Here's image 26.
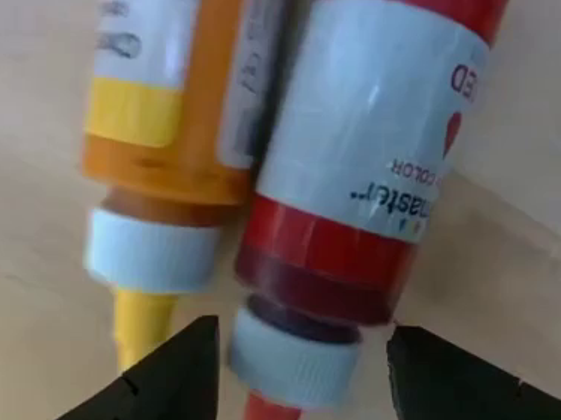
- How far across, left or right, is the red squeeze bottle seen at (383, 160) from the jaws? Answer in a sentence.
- To line the gripper up with the red squeeze bottle seen at (383, 160), it needs to move 0.010 m right.
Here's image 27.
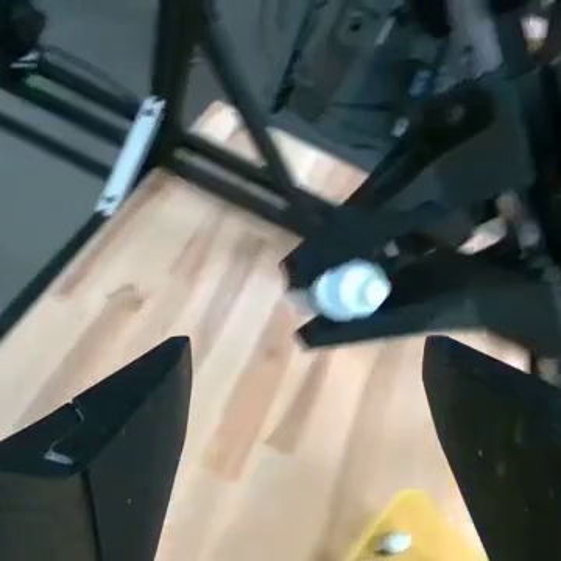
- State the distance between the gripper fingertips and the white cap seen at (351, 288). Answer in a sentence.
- The white cap seen at (351, 288) sits 0.042 m from the gripper's fingertips.
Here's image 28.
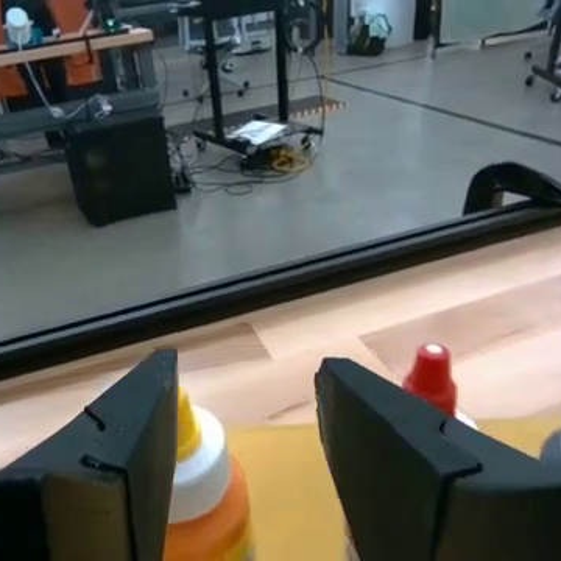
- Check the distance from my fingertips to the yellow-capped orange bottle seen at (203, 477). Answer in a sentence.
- The yellow-capped orange bottle seen at (203, 477) lies roughly 0.031 m from the fingertips.
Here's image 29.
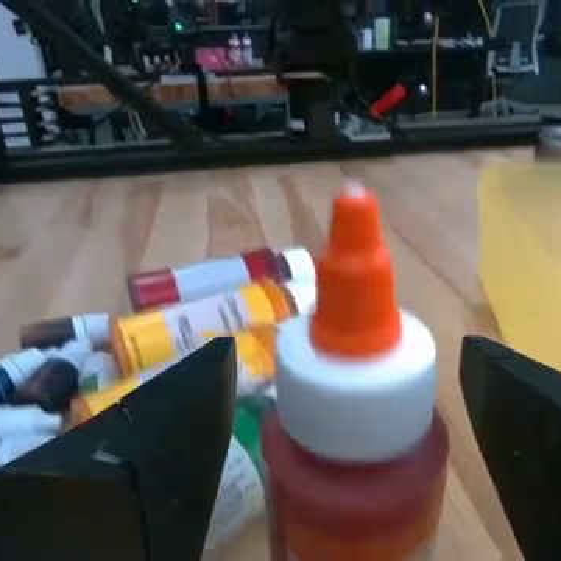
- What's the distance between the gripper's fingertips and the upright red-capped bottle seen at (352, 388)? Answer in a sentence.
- Right now, the upright red-capped bottle seen at (352, 388) is 0.029 m from the gripper tips.
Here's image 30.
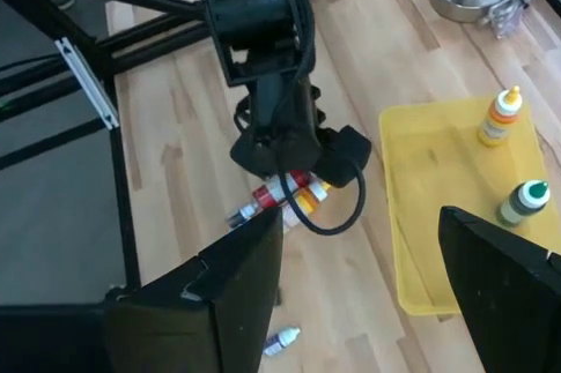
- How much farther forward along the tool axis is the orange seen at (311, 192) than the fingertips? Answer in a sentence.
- Depth-wise, along the approach, the orange seen at (311, 192) lies in front of the fingers by 0.363 m.
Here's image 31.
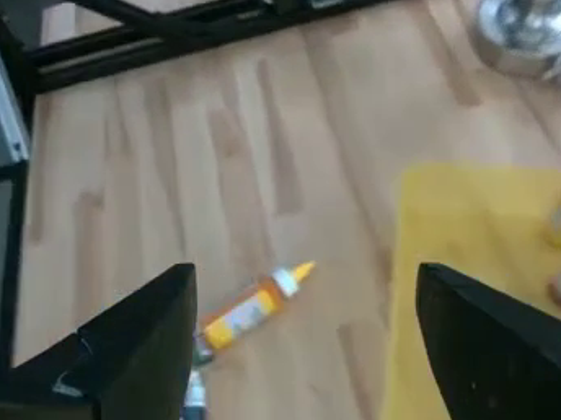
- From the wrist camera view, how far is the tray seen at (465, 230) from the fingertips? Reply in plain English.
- Straight-line range from the fingertips to the tray seen at (465, 230): 0.443 m.
